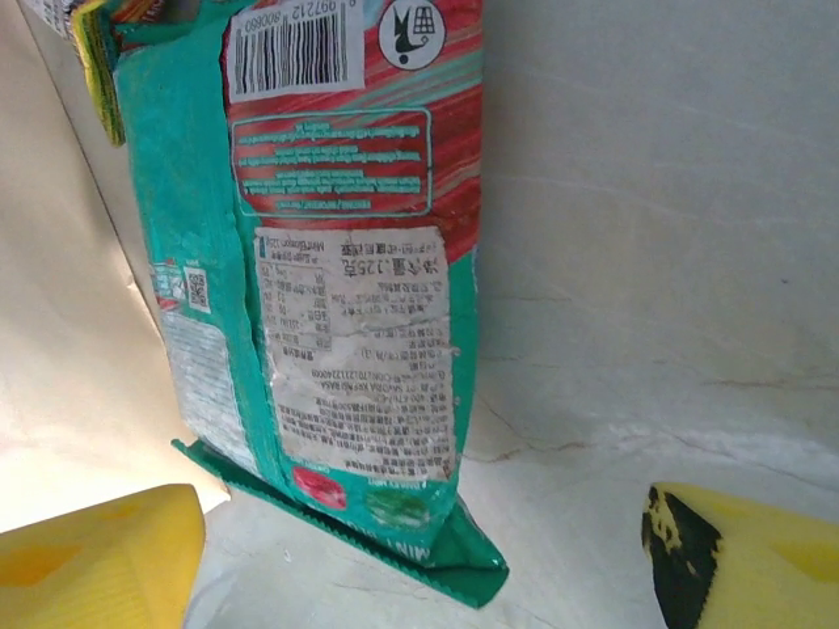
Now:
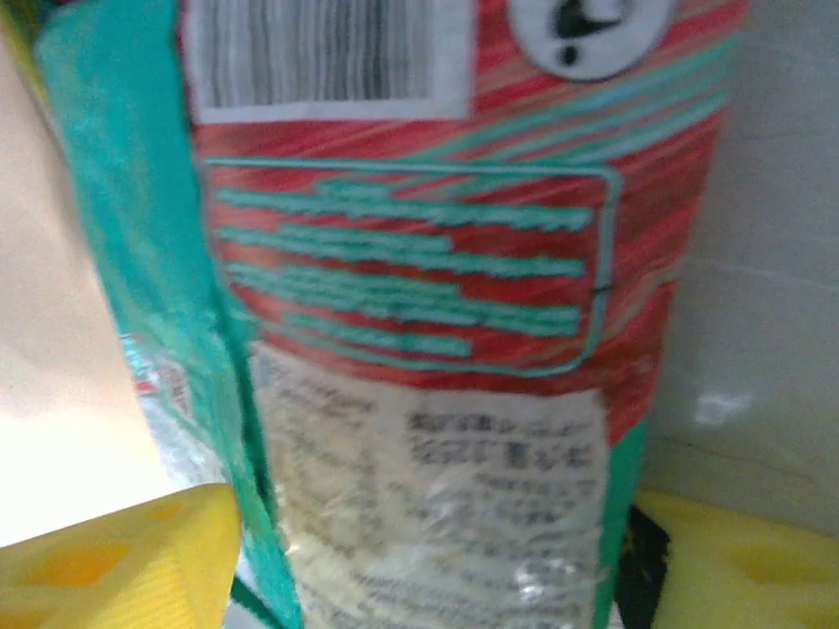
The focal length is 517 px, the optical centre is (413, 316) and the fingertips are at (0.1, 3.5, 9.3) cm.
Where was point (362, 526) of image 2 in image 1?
[318, 332]
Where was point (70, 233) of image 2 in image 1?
[97, 230]
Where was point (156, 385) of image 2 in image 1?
[180, 298]
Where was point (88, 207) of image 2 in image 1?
[145, 171]
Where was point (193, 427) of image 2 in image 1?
[208, 316]
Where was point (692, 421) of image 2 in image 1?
[514, 282]
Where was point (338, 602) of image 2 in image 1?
[303, 408]
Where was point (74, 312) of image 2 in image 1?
[98, 288]
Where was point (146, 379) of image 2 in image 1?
[172, 295]
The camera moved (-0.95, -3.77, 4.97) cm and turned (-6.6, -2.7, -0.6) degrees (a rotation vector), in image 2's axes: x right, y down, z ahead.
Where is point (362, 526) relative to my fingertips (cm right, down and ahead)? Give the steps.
Match in image 1: (318, 332)
Lens distortion: small
With the camera's turn undone = (318, 332) rotated by (6.6, 2.7, 0.6) degrees = (343, 272)
Disparity in y = 272 − 526 = -254 px
Pixels from centre = 272 − 316 = -44 px
Depth = (focal length × move down − pixels from centre × move ahead) ÷ disparity = (517 × (-3.77) − (-44) × 4.97) ÷ (-254) = (-1949.09 − (-218.68)) ÷ (-254) = -1730.41 ÷ (-254) = 6.8 cm
Right of the camera = (x − centre x) × depth ÷ focal length = (362 − 413) × 6.8 ÷ 517 = -0.7 cm
Down from the camera = (y − centre y) × depth ÷ focal length = (526 − 316) × 6.8 ÷ 517 = 2.8 cm
From the fingertips = (right, down, depth) − fingertips = (-0.7, 2.8, 6.8) − (0.1, 3.5, 9.3) = (-0.8, -0.7, -2.5) cm
Would closing now pinch that exact spot? maybe
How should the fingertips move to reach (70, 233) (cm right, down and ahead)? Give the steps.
Match in image 1: (97, 230)
Lens distortion: small
With the camera's turn undone = (97, 230) rotated by (6.6, 2.7, 0.6) degrees = (123, 167)
Disparity in y = 167 − 233 = -66 px
Pixels from centre = 167 − 316 = -149 px
Depth = (focal length × move down − pixels from centre × move ahead) ÷ disparity = (517 × (-3.77) − (-149) × 4.97) ÷ (-66) = (-1949.09 − (-740.53)) ÷ (-66) = -1208.56 ÷ (-66) = 18.3 cm
Right of the camera ≈ -12.3 cm
Down from the camera ≈ -3.0 cm
From the fingertips = (right, down, depth) − fingertips = (-12.3, -3.0, 18.3) − (0.1, 3.5, 9.3) = (-12.4, -6.5, 9.0) cm
Would closing now pinch that exact spot? no
